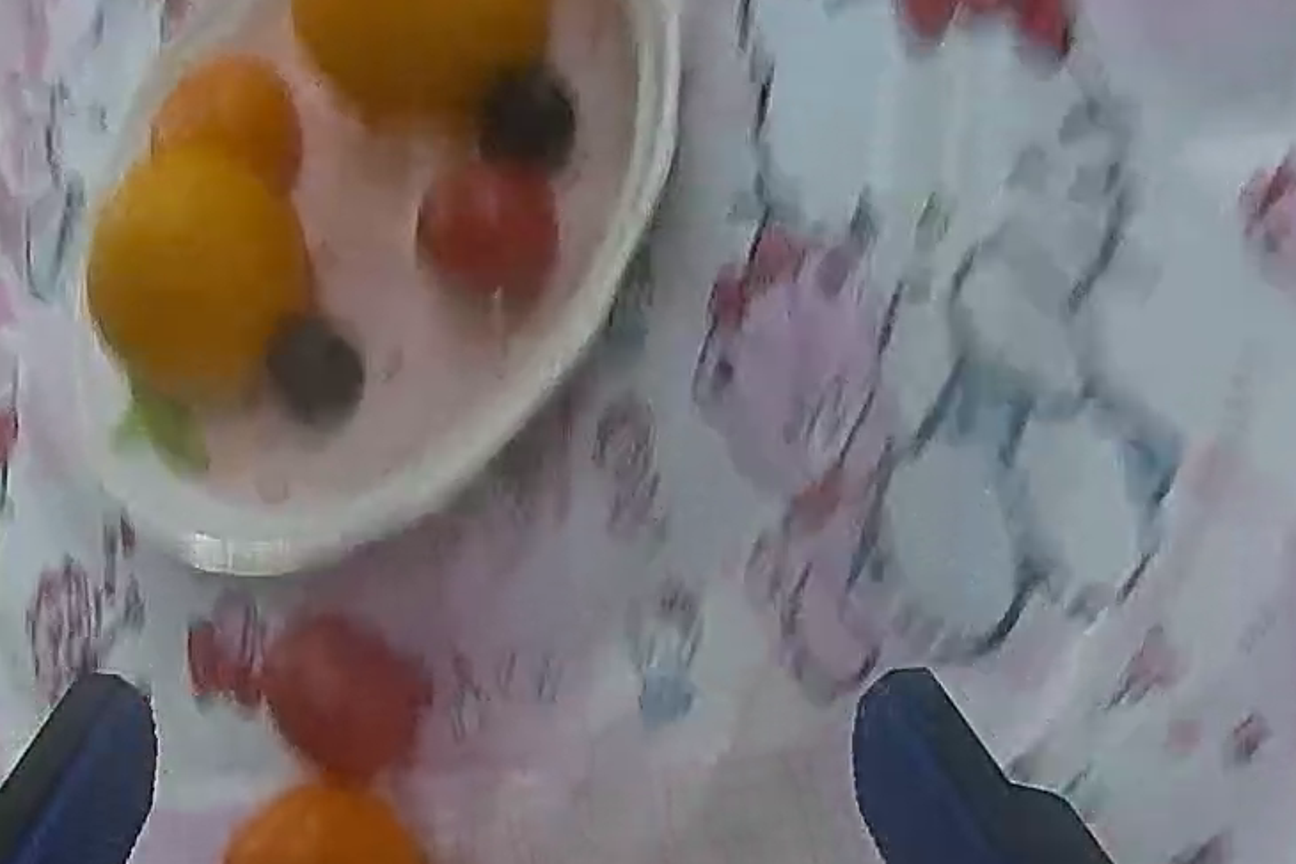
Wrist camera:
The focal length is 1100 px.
To get the white plate at column 196, row 520 onto the red tomato at column 345, row 696, is the required image direction down or up?
[a] down
[b] up
Answer:
a
Is the red tomato at column 345, row 696 too wide for gripper fingers that max out at 1.7 centimeters?
[a] No
[b] Yes
Answer:
b
